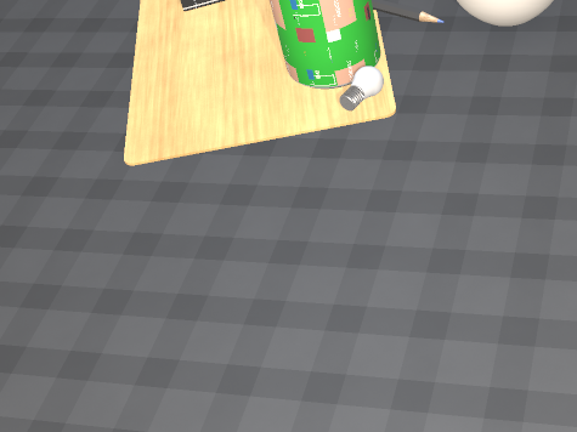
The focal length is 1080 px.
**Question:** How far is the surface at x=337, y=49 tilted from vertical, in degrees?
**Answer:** 0

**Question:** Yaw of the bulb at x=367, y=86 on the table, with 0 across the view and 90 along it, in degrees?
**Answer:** 53

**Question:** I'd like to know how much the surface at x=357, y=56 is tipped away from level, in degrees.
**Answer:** 90

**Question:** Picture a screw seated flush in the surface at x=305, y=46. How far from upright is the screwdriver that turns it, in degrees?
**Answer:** 90

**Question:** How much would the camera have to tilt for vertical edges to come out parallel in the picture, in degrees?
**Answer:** 41

